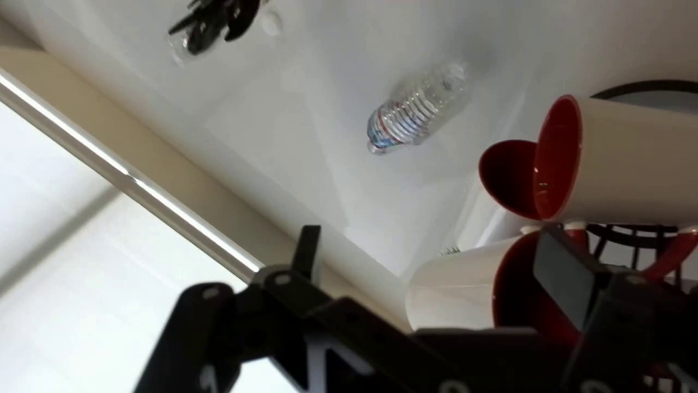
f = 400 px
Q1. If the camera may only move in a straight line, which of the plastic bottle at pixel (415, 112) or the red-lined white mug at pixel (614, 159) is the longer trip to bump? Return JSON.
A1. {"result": "the plastic bottle"}

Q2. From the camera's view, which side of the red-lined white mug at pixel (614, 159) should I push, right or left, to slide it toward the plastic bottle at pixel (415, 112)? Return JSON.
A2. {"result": "right"}

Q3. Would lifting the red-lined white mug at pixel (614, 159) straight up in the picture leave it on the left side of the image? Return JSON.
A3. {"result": "no"}

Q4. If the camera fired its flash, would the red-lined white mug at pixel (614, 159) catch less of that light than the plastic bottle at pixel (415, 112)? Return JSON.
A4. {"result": "no"}

